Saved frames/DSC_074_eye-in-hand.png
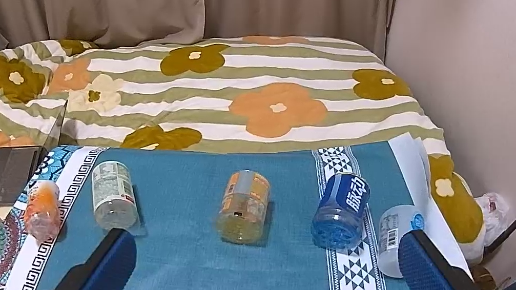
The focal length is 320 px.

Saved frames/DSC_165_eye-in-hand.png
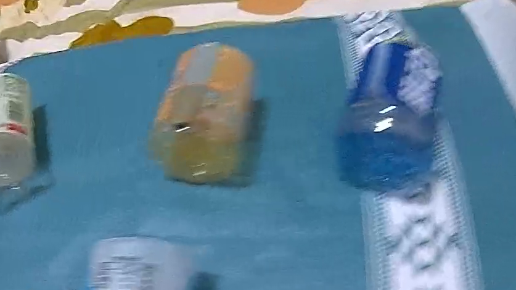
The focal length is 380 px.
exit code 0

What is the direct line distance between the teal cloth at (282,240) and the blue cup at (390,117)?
0.101 m
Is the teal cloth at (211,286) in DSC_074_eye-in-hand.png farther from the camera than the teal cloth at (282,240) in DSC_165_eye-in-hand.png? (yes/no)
yes
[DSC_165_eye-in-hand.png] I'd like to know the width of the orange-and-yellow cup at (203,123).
0.061 m
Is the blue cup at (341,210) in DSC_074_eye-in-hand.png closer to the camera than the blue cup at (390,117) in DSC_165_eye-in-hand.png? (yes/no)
no
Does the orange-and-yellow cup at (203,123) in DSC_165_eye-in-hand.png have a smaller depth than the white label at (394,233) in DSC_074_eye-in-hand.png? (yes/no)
yes
